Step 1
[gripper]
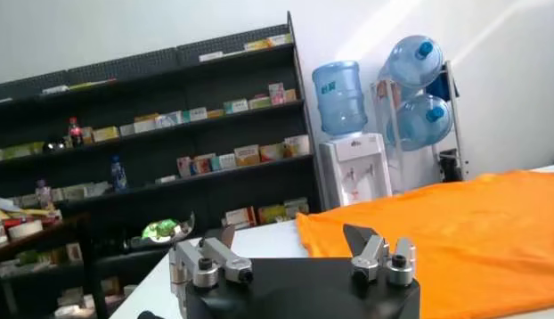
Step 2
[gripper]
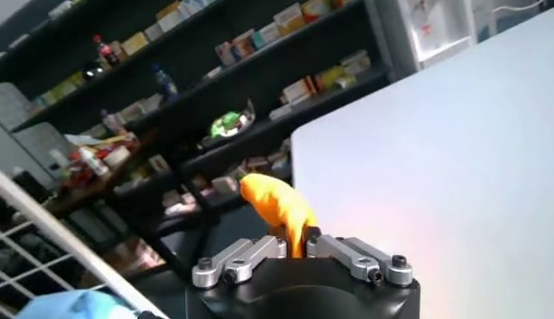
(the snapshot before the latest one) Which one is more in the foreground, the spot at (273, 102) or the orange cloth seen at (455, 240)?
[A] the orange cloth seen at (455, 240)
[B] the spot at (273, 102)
A
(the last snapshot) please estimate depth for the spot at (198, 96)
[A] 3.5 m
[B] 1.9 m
B
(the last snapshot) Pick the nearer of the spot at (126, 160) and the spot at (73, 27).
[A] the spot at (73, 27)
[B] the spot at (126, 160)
B
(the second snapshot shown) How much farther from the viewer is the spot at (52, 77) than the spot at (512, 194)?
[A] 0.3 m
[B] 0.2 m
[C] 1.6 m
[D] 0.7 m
C
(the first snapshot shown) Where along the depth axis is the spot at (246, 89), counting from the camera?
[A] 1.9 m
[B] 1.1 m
A
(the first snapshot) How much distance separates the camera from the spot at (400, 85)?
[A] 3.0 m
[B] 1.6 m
B
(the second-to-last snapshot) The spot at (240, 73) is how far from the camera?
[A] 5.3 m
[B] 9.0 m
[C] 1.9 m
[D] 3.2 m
C
